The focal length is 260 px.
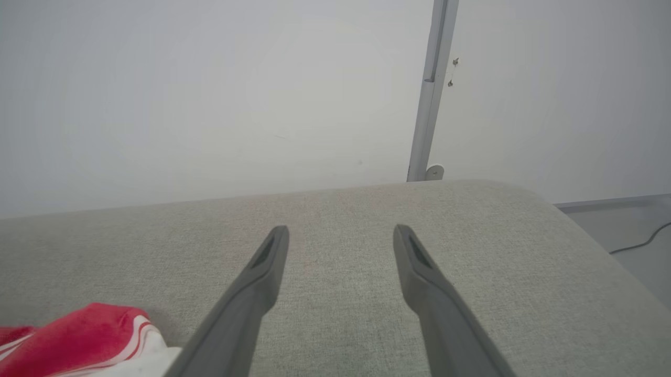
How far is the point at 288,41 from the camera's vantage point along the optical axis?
1.267ft

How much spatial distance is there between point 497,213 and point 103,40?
0.582 metres

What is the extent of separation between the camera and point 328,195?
0.354 meters

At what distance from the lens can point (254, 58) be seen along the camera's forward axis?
1.287ft

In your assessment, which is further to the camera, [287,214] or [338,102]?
[338,102]

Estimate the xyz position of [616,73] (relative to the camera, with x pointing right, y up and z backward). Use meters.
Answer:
(0.631, 0.253, -0.543)

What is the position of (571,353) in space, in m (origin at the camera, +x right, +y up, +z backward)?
(0.176, -0.125, -0.182)

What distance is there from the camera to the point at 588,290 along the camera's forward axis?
0.228 m

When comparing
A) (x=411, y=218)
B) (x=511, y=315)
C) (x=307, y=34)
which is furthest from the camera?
(x=307, y=34)

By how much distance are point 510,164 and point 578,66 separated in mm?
243

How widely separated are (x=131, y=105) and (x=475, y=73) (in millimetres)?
616

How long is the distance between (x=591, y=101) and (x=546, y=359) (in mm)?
673

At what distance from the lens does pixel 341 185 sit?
536 mm

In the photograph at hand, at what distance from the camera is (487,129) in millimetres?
577

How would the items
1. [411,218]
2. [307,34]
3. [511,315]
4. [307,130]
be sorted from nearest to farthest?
1. [511,315]
2. [411,218]
3. [307,34]
4. [307,130]

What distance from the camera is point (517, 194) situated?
361 mm

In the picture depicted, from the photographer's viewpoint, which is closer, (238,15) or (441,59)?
(238,15)

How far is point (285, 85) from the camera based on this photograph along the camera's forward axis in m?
0.419

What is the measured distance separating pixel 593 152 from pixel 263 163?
0.834m

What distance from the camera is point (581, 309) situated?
0.695 feet

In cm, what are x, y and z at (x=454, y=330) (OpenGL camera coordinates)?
(2.9, -3.5, -6.3)

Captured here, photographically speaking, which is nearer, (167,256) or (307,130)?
(167,256)

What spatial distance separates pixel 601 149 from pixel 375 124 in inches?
25.71
